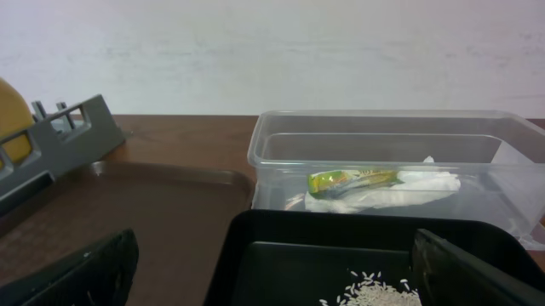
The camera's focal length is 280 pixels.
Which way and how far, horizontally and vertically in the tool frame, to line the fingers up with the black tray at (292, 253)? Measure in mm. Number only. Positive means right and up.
(+23, -151)

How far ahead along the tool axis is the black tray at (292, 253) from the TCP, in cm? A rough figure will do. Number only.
15

